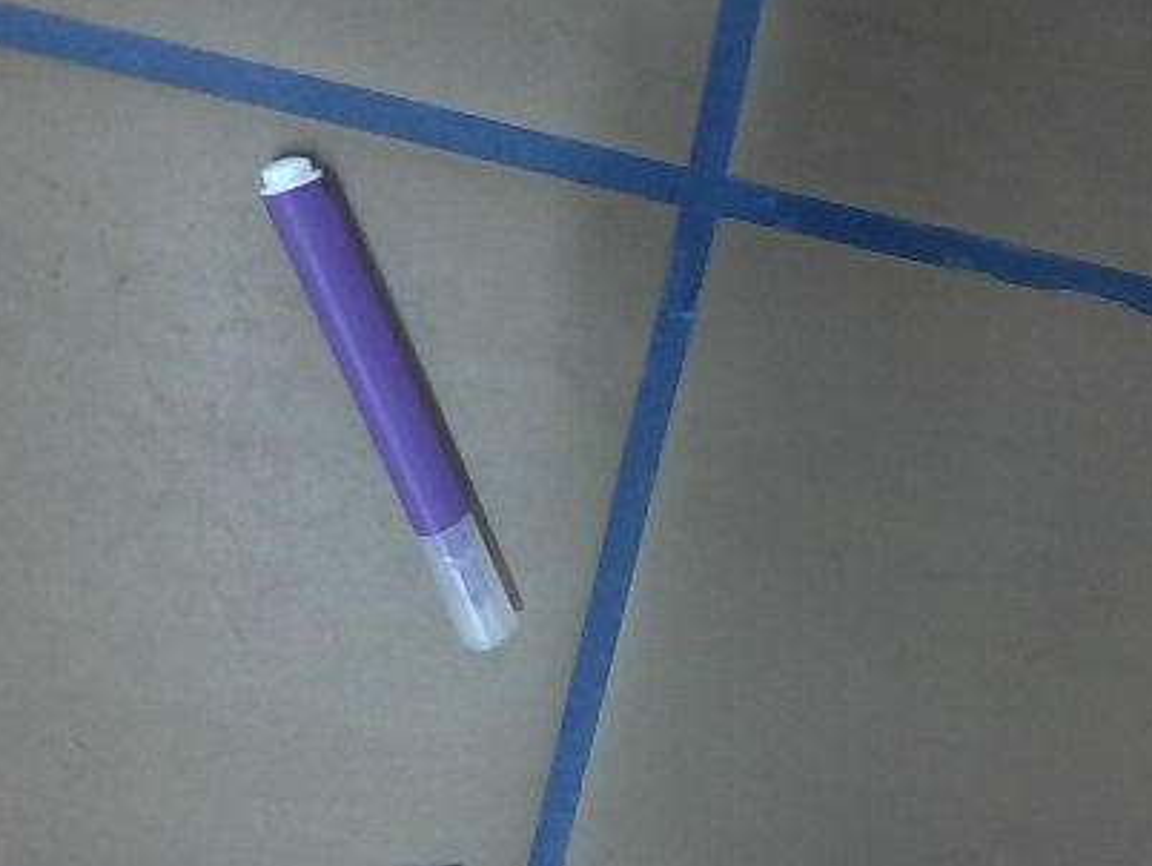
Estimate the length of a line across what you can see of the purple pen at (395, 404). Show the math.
Actual size ≈ 13.5 cm
Edge pixels: (284, 159), (502, 640)
Size in pixels = √((502 − 284)² + (640 − 159)²) = 528 px
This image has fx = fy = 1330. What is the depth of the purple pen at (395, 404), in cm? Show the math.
Distance from the camera = focal length × actual size ÷ size in pixels = 1330 × 13.5 ÷ 528 = 34.0 cm
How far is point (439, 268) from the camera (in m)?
0.331
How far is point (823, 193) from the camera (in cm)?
33.6
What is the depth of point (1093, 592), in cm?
38.2
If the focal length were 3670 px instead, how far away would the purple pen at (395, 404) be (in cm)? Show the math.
Distance from the camera = focal length × actual size ÷ size in pixels = 3670 × 13.5 ÷ 528 = 93.8 cm
